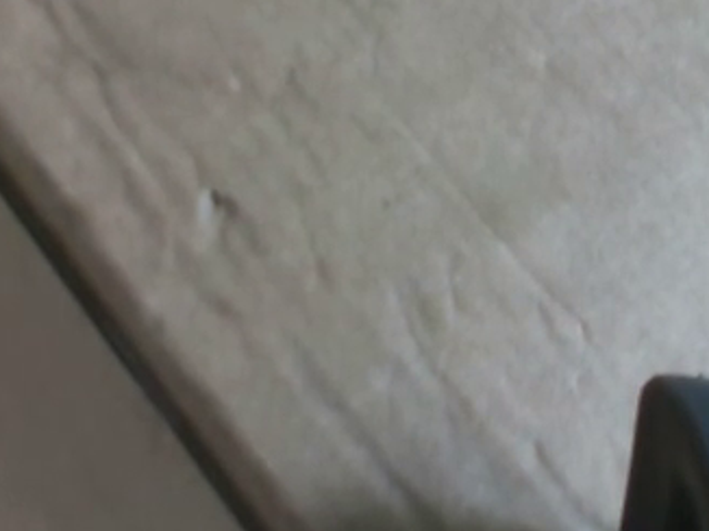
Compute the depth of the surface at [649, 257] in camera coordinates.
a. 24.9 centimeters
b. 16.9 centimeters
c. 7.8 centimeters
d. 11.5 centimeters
b. 16.9 centimeters

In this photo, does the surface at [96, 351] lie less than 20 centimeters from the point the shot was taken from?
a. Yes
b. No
a. Yes

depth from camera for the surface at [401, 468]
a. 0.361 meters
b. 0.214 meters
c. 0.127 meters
c. 0.127 meters

